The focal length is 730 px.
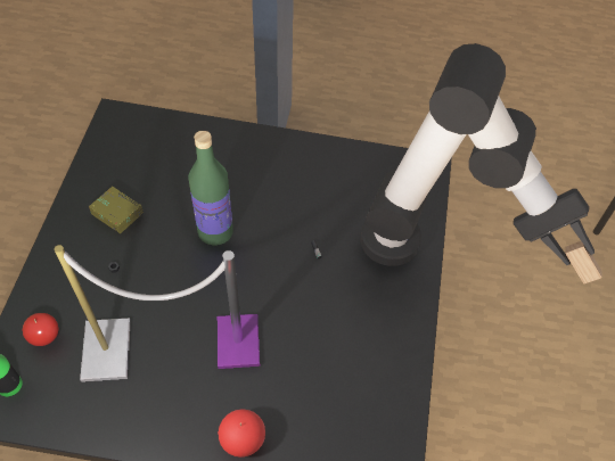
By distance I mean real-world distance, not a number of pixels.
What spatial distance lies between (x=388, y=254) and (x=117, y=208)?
1.928ft

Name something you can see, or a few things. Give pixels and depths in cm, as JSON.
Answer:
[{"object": "block", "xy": [583, 262], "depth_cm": 136.9}, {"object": "box", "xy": [116, 210], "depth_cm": 157.9}, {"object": "bottle", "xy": [210, 194], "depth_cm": 142.4}]

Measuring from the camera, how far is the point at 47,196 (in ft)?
9.19

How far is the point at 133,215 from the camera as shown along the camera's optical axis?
62.44 inches

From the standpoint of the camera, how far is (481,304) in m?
2.58

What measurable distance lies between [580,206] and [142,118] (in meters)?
1.03

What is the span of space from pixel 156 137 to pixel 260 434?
0.79 m

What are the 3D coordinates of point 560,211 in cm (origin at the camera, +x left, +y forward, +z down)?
(-47.2, 132.7, -3.6)

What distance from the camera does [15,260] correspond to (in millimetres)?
2636

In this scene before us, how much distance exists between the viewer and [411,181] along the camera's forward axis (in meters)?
1.35

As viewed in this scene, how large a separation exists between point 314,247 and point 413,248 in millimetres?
213

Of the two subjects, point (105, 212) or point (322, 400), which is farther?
point (105, 212)

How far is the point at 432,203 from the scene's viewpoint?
5.424 feet

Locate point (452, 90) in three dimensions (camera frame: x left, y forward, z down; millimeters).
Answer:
(-225, 1118, -217)

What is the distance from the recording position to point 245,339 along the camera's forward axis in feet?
4.68

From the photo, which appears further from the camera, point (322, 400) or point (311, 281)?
point (311, 281)

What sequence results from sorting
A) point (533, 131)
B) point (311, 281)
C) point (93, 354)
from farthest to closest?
point (311, 281)
point (93, 354)
point (533, 131)

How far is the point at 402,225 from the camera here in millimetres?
1435
